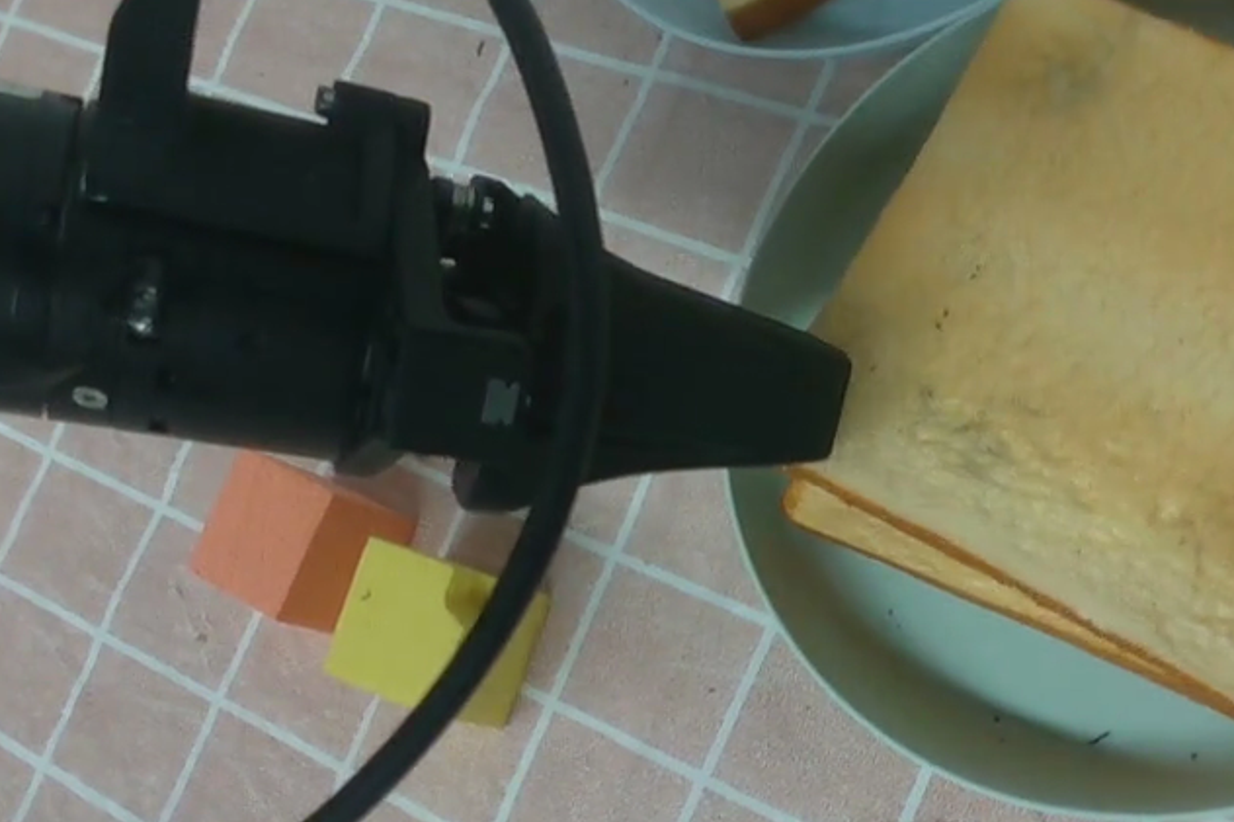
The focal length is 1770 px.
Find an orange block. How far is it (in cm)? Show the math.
Position in the image: (289, 524)
Opposite edges: (214, 508), (354, 573)
Span in the image = √((354 − 214)² + (573 − 508)²) = 154 px
True span ≈ 4.0 cm
Distance from the camera = focal length × true span ÷ span in the image = 1770 × 4.0 ÷ 154 = 46.0 cm
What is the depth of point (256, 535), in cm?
44.4
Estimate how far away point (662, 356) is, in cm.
31.8
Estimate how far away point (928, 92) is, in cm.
41.0
